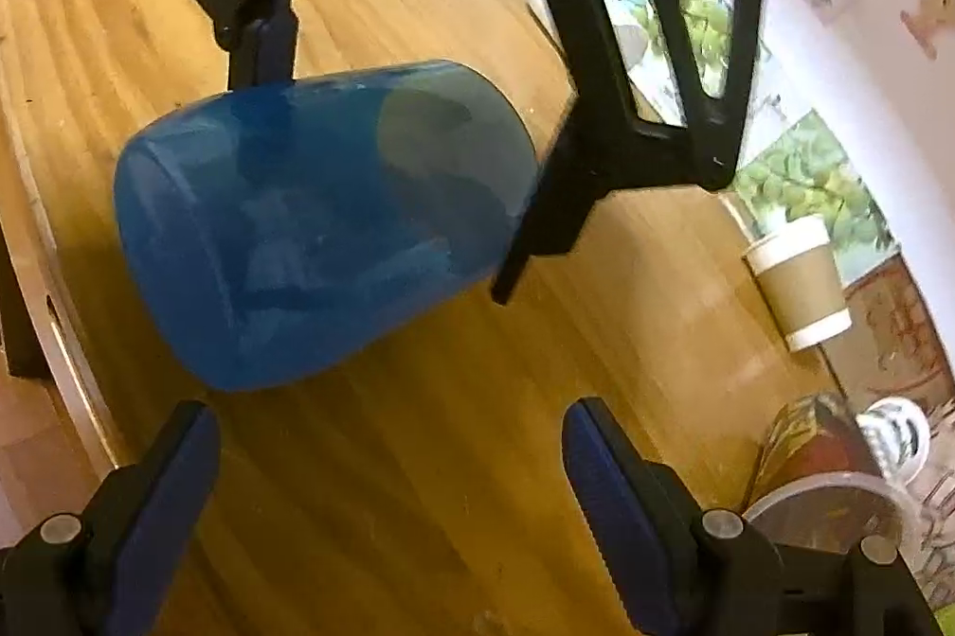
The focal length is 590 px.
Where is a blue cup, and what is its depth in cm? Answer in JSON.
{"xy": [287, 223], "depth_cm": 11.0}
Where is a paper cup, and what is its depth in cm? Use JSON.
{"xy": [792, 262], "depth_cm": 33.3}
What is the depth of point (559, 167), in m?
0.122
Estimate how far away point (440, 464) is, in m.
0.160
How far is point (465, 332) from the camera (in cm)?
19.4
